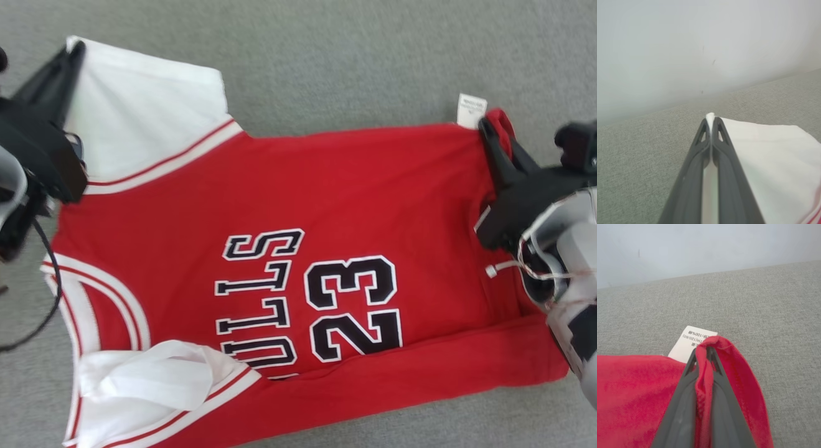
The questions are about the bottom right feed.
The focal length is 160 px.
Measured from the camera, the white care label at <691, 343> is 15 centimeters away.
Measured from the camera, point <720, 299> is 20 centimeters away.
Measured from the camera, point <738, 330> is 16 centimeters away.
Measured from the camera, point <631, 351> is 15 centimeters away.
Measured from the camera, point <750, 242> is 35 centimeters away.
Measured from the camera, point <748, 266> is 39 centimeters away.
